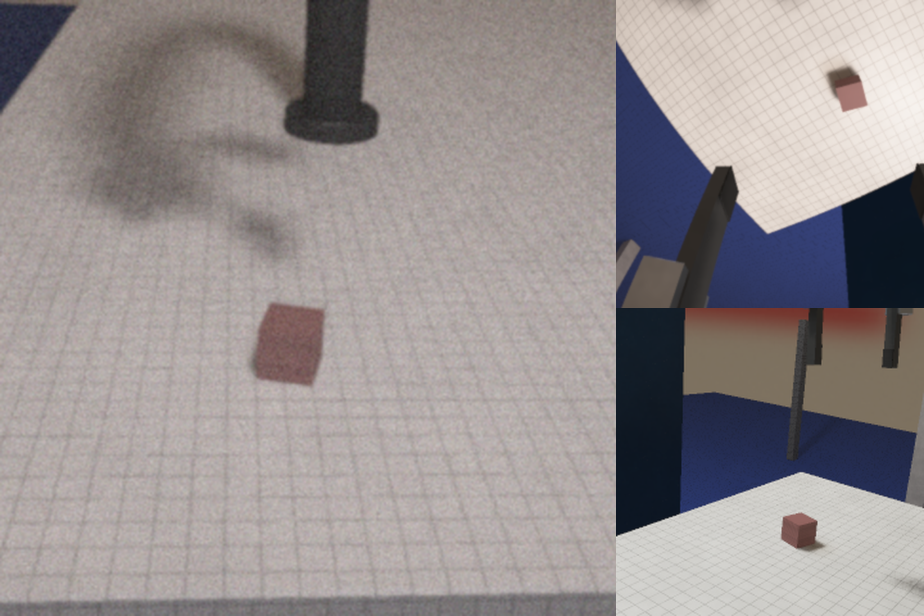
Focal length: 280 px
Range to the cube seen at (850, 93) in inches? Just the number.
=> 11.9
For this image, determine the depth of the point at (743, 144). (Unit: inches) Just the number.
=> 15.8
Next: the point at (725, 42) or the point at (801, 306), which is closer to the camera?
=> point at (725, 42)
